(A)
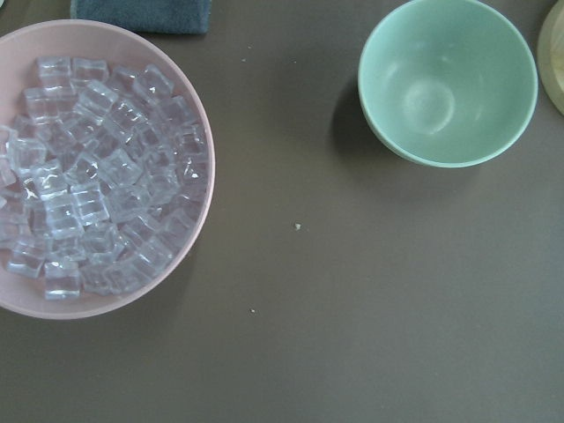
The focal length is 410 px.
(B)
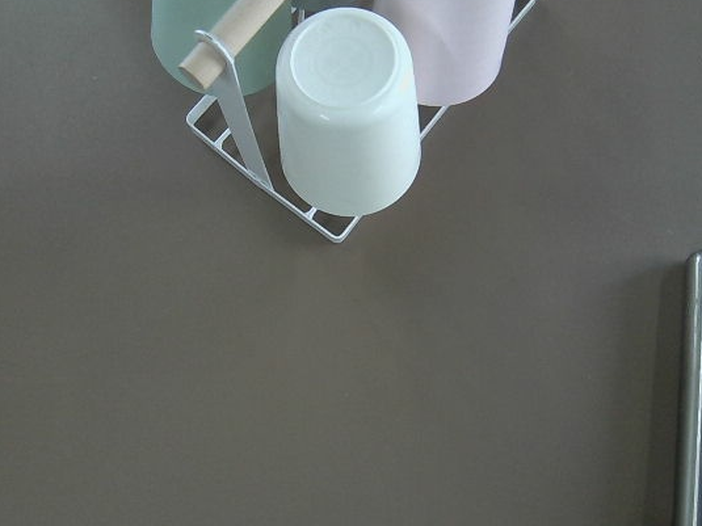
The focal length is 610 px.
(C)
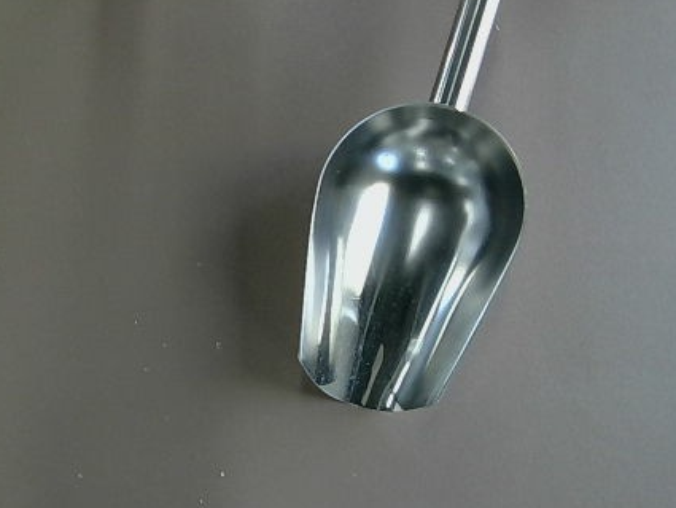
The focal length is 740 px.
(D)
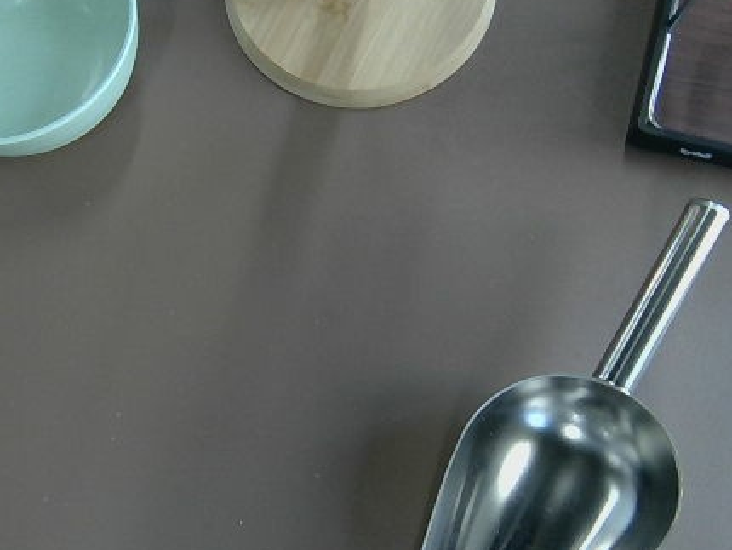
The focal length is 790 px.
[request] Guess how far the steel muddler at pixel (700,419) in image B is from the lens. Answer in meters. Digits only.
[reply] 0.376
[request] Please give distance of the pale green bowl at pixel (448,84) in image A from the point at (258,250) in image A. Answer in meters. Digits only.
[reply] 0.220
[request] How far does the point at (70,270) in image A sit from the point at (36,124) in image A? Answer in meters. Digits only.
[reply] 0.118
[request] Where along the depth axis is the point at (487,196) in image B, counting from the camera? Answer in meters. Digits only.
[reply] 0.415
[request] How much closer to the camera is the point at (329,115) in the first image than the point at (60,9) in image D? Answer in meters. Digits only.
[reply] 0.067
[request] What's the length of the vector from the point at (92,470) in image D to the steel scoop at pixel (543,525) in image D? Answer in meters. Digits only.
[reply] 0.218
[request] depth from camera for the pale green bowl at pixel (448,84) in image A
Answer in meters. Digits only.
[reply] 0.355
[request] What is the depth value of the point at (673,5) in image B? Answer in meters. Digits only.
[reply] 0.443
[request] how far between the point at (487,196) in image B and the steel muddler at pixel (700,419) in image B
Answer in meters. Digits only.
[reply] 0.189
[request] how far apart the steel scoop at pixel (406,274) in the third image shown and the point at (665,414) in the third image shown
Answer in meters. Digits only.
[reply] 0.144
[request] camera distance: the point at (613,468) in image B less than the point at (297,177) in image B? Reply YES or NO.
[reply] NO
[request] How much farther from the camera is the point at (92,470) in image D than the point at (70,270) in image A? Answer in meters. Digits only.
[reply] 0.082
